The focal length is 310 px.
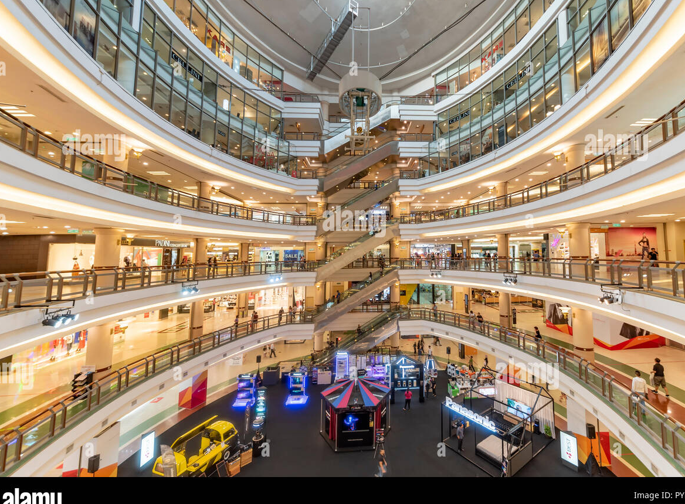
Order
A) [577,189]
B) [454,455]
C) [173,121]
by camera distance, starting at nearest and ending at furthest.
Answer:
1. [577,189]
2. [454,455]
3. [173,121]

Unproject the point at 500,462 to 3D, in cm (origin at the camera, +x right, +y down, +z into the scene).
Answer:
(581, 769, 1124)

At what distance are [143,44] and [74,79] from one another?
21.4 ft

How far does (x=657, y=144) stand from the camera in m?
6.86

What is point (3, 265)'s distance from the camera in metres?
15.0

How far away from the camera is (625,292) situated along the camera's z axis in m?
7.68

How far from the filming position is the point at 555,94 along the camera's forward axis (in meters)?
13.5

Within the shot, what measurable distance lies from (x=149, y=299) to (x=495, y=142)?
19256 millimetres

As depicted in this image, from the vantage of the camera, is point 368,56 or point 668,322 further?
point 368,56

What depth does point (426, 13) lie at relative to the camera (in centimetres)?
2089

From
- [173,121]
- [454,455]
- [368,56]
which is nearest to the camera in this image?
[454,455]

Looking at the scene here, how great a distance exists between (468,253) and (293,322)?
13.9 meters

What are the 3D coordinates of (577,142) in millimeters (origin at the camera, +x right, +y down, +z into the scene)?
(9828, -4585, 12506)

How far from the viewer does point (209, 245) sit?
1169 inches

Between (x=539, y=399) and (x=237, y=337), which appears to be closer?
(x=539, y=399)

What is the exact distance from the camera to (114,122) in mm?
11048

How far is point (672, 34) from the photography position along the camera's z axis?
670 cm

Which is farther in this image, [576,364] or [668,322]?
[576,364]

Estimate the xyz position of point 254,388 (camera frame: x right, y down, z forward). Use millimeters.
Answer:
(-4832, 7521, 17446)

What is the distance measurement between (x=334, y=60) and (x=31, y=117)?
69.5 feet

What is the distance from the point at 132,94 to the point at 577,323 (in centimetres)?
2006

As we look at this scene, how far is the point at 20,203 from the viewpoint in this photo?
7421mm

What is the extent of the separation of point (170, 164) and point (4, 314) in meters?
10.9
